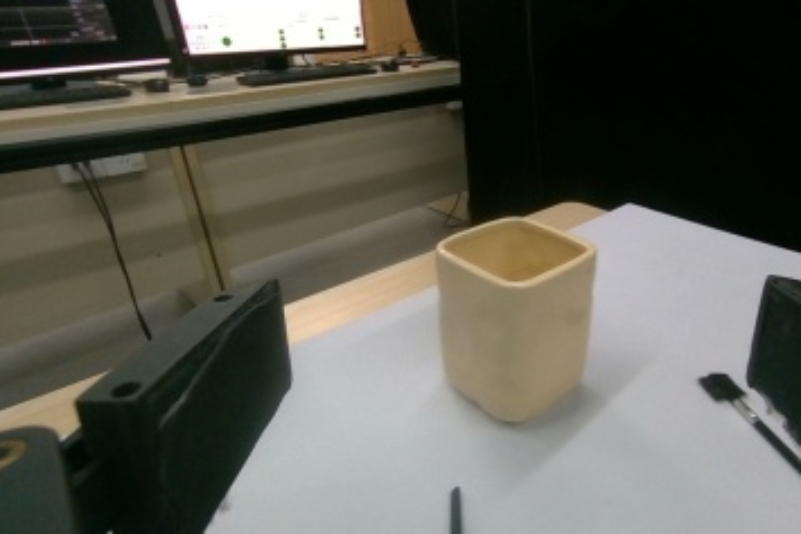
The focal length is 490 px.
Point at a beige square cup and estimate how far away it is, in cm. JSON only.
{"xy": [515, 267], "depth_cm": 36.8}
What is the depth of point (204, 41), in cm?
147.3
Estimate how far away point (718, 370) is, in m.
0.367
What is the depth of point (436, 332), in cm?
42.0
